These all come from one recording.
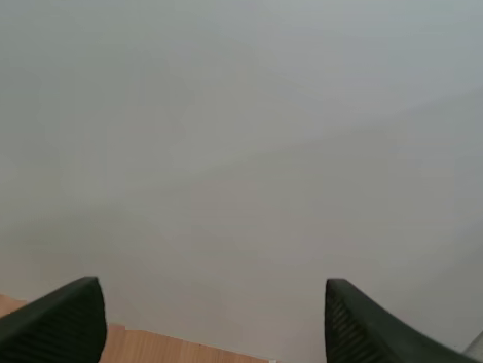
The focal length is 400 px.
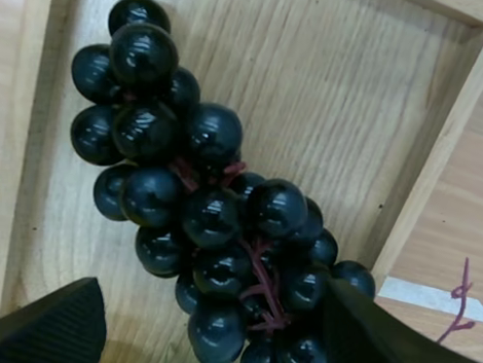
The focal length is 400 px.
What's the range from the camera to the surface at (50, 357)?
8.9 cm
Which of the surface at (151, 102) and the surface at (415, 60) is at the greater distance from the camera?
the surface at (415, 60)
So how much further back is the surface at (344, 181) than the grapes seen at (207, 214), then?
4.5 cm
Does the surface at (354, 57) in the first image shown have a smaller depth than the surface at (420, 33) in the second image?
nope
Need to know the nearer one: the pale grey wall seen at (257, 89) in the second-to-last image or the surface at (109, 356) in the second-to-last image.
the pale grey wall seen at (257, 89) in the second-to-last image
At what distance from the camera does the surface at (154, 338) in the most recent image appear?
19.6 cm
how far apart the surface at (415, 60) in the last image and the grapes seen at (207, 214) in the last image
10.2 cm
